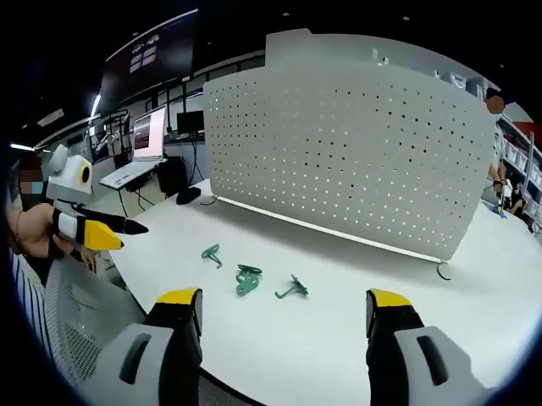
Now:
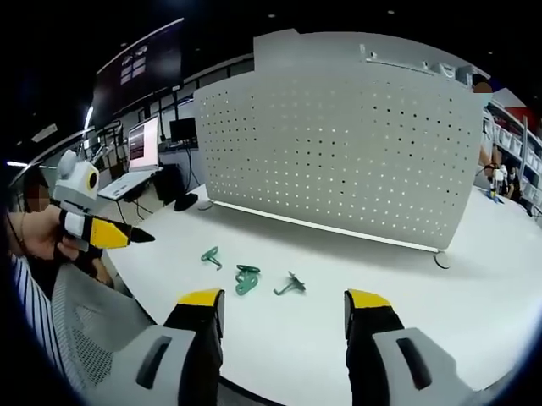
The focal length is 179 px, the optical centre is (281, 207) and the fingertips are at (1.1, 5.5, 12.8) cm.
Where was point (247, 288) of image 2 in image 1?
[248, 289]
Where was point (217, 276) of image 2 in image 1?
[216, 274]
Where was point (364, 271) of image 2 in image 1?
[367, 277]
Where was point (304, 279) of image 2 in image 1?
[306, 283]
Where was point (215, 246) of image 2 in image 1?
[216, 243]
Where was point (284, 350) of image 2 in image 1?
[283, 355]
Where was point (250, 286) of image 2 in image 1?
[251, 287]
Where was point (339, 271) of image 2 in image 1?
[342, 277]
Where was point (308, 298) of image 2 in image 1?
[310, 302]
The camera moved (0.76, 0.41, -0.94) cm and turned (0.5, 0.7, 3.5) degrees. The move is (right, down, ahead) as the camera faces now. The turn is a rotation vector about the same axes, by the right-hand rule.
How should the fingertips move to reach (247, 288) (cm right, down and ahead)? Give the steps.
Same point in image 1: (248, 289)
Lens distortion: small
Without the rotation = (248, 289) rotated by (-0.5, -0.7, -3.5) degrees = (251, 293)
Shift in y = 293 - 288 = 5 px, too small to triangulate
Depth by eye: about 27.2 cm
Right of the camera: about -5.6 cm
Down from the camera: about 13.3 cm
Offset = (right, down, depth) - fingertips = (-5.6, 13.3, 27.2) - (1.1, 5.5, 12.8) = (-6.7, 7.8, 14.4) cm
Between the fingers? no
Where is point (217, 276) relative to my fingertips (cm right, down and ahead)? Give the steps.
Same point in image 1: (216, 274)
Lens distortion: small
Without the rotation = (216, 274) rotated by (-0.5, -0.7, -3.5) degrees = (218, 280)
Shift in y = 280 - 276 = 4 px, too small to triangulate
Depth by eye: about 30.4 cm
Right of the camera: about -12.1 cm
Down from the camera: about 12.9 cm
Offset = (right, down, depth) - fingertips = (-12.1, 12.9, 30.4) - (1.1, 5.5, 12.8) = (-13.2, 7.4, 17.6) cm
Between the fingers? no
